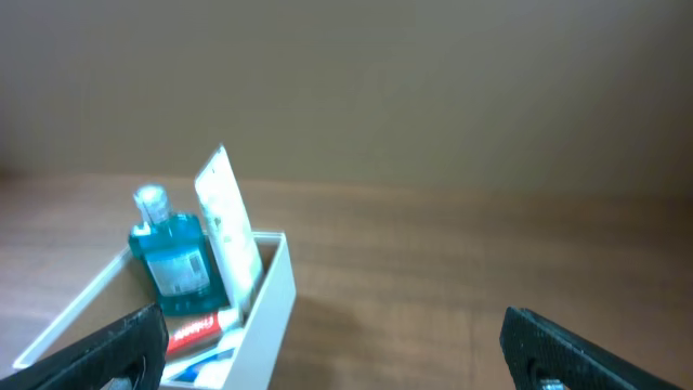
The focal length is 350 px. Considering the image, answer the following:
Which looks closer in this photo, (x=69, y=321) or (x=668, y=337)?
(x=69, y=321)

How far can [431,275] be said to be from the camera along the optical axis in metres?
0.481

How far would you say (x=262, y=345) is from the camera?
34.1cm

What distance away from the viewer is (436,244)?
535 millimetres

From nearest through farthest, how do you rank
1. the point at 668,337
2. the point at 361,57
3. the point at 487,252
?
the point at 668,337, the point at 487,252, the point at 361,57

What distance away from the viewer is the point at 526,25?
49.6 centimetres

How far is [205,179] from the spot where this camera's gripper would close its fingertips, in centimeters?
25.5

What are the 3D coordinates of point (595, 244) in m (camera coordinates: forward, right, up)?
(0.511, 0.370, -0.074)

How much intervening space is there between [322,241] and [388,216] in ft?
0.410

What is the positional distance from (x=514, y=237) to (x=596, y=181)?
0.207 m

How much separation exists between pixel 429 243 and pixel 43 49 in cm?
79.3

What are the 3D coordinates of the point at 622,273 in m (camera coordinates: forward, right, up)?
(0.462, 0.371, -0.106)

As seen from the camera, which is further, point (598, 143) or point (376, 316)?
point (598, 143)

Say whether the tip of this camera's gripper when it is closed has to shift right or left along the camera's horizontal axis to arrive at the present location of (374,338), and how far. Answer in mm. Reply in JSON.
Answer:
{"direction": "right", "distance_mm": 36}

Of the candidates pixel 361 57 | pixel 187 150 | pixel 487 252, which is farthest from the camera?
pixel 187 150

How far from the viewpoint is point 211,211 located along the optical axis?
322 mm

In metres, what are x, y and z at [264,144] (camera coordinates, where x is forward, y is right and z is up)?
(0.687, -0.153, 0.097)

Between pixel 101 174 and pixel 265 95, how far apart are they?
0.479 meters

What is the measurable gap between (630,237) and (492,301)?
10.45 inches

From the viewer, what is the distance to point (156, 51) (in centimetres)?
62.2

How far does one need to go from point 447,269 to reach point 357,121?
11.61 inches

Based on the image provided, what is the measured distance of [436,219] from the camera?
586mm

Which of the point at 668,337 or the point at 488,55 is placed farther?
the point at 488,55

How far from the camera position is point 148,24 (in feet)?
1.957

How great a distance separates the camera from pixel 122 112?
2.323 feet

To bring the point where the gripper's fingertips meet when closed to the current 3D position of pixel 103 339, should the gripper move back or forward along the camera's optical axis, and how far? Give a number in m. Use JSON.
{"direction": "back", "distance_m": 0.024}

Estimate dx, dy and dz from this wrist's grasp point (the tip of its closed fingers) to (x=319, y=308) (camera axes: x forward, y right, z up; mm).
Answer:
(351, -29, -110)
